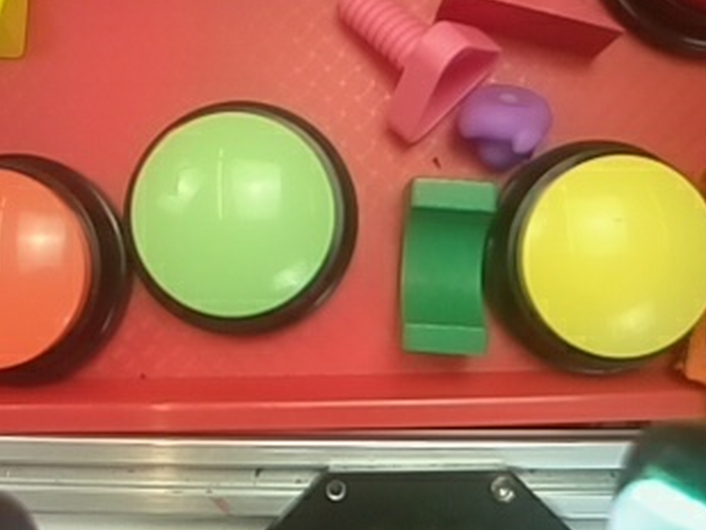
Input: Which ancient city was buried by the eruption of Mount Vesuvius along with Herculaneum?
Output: Pompeii was buried by the eruption in 79 AD.
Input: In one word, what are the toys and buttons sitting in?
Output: Tray
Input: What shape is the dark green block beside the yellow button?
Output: The dark green block is shaped like an arch.
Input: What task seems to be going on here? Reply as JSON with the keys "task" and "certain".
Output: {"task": "pressing buttons or picking up toys", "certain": false}
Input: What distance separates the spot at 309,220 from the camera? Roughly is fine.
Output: 26 cm.
